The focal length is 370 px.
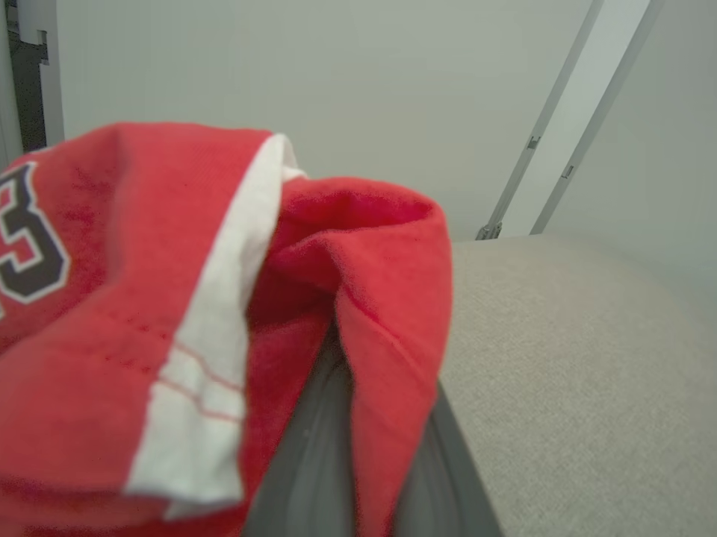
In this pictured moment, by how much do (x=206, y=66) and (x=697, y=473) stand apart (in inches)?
26.17

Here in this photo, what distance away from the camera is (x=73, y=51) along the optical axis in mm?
391

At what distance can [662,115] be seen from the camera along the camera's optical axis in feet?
2.18

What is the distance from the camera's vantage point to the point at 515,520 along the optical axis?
0.677 feet

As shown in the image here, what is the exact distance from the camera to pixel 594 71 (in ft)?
2.52

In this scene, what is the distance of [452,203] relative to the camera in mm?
949

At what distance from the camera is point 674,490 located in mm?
247

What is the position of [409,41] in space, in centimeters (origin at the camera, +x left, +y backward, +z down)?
(-8.7, -61.6, -39.0)

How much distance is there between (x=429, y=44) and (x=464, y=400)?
2.042 feet

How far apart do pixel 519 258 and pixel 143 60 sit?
0.58m

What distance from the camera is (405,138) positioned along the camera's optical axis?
737 millimetres

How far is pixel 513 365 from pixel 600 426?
8.3 centimetres

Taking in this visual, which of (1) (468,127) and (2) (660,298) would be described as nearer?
(2) (660,298)

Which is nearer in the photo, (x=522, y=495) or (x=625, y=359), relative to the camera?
(x=522, y=495)

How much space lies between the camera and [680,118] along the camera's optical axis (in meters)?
0.64

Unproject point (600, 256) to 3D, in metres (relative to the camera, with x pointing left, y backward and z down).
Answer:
(-0.469, -0.684, -0.022)

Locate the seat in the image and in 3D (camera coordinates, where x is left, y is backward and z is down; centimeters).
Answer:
(573, 357), at (-22.5, -37.2, 9.4)

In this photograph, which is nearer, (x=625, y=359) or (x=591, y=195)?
(x=625, y=359)
